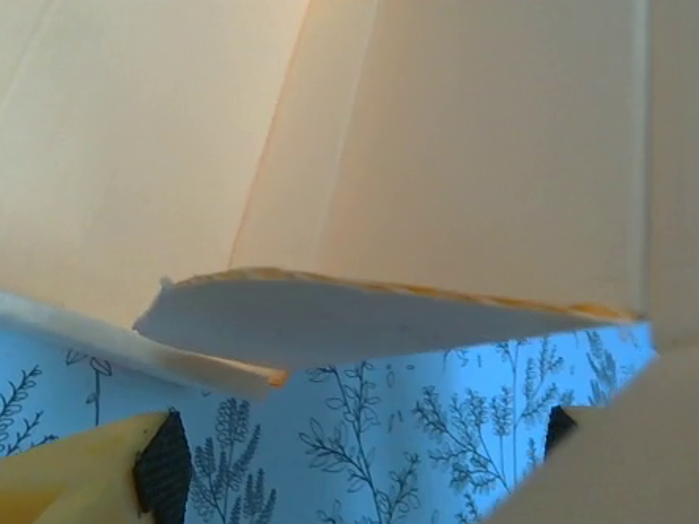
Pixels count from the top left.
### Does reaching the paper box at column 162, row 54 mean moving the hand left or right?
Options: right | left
left

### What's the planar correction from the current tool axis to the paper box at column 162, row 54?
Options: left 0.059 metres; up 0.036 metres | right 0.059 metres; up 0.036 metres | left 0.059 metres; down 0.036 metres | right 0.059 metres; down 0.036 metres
left 0.059 metres; up 0.036 metres

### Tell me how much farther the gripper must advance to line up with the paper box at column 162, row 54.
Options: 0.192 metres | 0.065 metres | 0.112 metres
0.112 metres

